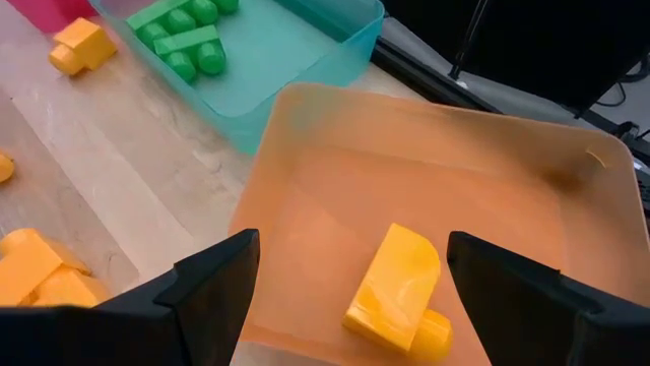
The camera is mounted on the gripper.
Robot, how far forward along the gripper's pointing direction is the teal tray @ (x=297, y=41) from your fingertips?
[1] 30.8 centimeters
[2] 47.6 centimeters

1

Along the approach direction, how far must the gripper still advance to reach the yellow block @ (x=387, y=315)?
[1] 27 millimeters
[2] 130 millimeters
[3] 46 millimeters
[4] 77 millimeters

3

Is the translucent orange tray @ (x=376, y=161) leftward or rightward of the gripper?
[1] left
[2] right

2

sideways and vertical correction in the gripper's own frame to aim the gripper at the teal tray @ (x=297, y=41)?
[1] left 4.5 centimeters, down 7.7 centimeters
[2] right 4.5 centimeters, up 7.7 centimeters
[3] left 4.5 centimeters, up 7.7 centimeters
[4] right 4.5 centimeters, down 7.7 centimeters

3

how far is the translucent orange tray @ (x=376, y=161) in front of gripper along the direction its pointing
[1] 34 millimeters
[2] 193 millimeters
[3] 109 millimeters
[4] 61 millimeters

2

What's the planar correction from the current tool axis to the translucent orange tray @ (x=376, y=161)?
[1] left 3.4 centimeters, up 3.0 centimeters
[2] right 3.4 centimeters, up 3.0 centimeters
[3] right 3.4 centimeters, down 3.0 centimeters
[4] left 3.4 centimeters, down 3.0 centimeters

3

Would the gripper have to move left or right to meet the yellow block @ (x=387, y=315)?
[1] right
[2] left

1

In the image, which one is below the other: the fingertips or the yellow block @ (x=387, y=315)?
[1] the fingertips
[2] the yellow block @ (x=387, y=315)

2

